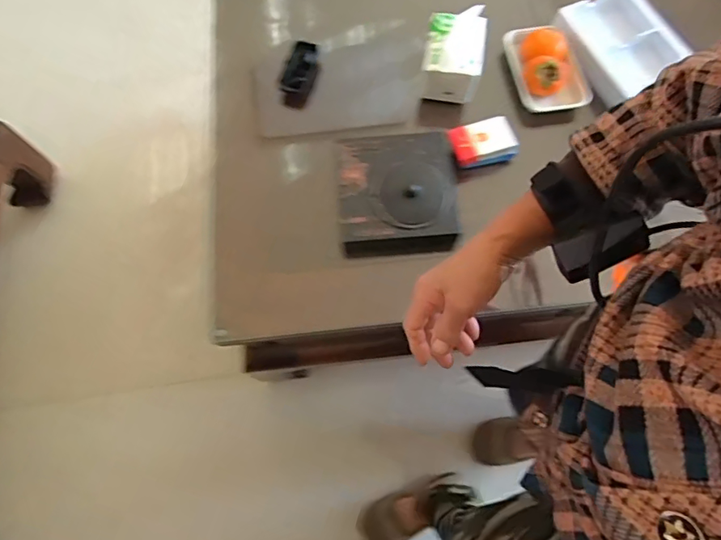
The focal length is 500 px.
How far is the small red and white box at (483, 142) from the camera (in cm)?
83.0
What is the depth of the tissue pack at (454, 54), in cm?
87.2
